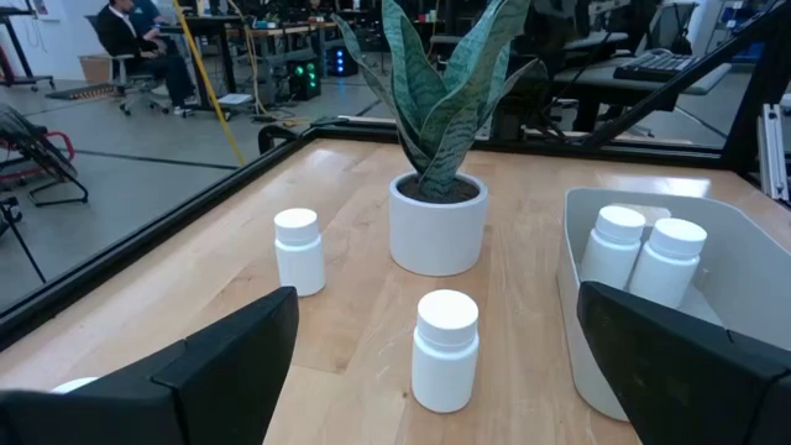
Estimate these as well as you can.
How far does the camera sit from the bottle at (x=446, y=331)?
22.7 centimeters from the camera.

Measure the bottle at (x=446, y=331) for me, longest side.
Estimated 7.9 centimeters.

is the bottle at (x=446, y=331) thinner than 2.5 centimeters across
No

